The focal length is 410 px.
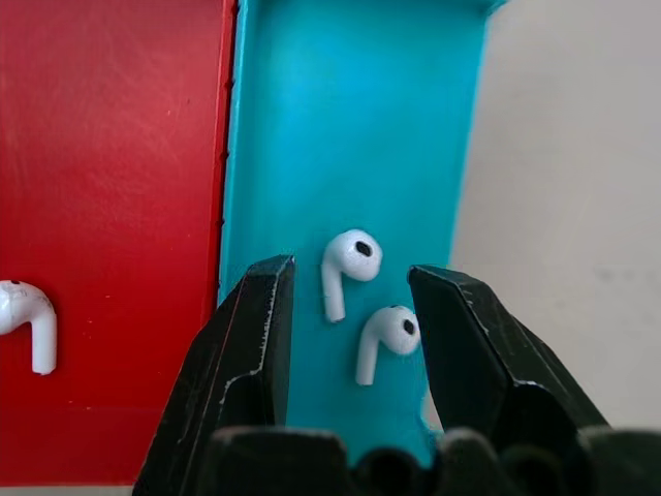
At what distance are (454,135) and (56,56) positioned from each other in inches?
4.76

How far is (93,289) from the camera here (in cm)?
12.7

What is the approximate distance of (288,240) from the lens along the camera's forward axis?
12.7 cm

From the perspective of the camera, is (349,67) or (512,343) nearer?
(512,343)

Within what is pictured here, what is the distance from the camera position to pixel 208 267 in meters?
0.128

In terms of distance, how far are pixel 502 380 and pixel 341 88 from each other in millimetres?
95

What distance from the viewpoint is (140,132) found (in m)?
0.121

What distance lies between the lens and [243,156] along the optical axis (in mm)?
120

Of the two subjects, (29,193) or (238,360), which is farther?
(29,193)

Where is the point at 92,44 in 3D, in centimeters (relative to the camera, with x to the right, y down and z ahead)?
(-6.7, -5.8, 11.6)

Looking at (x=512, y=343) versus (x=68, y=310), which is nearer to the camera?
(x=512, y=343)

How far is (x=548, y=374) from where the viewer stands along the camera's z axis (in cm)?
6.2

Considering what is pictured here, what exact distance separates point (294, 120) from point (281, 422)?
86 millimetres

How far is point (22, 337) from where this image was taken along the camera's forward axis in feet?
0.415

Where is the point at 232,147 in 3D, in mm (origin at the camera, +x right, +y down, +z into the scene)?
(-26, -28, 114)

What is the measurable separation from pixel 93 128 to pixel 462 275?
11.1 cm

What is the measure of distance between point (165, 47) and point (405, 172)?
0.081m

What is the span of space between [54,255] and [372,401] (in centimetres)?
11.1

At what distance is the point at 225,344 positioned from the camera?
6.6 cm

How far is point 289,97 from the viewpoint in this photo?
4.77 inches

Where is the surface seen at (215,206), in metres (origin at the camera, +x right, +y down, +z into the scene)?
(-0.034, -0.013, 0.126)
